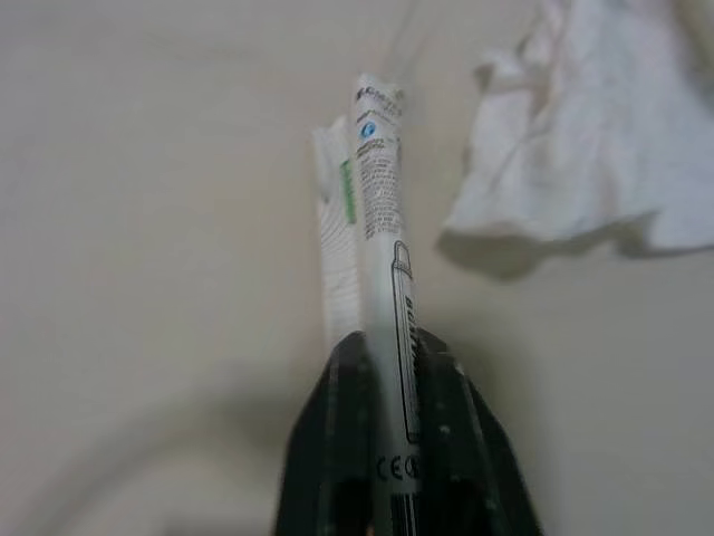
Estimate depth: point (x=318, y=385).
93 millimeters

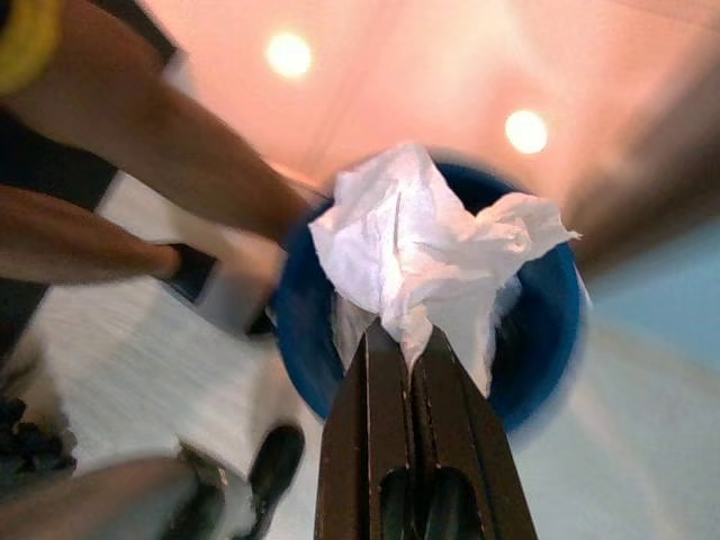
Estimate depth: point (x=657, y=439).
612 millimeters

